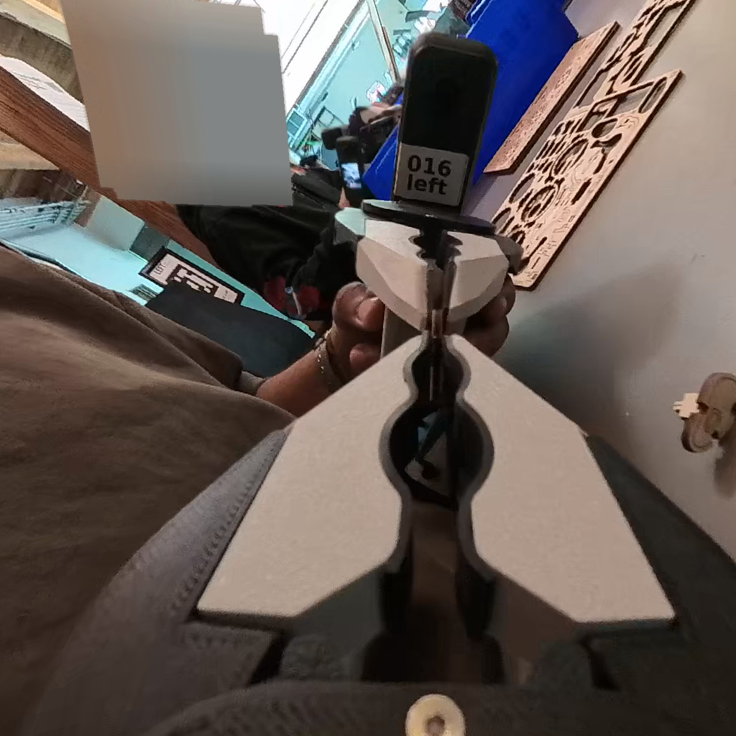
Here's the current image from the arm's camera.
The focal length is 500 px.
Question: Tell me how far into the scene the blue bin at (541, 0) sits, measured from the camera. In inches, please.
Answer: Depth: 21.3 in.

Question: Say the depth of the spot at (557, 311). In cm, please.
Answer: I'd say 27.1 cm.

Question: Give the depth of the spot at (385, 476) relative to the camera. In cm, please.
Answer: Approximately 8.4 cm.

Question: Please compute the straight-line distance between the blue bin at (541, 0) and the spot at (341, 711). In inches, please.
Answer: Looks like 27.0 in.

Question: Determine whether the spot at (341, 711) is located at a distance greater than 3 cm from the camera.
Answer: Yes.

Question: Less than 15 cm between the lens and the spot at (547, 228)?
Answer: No.

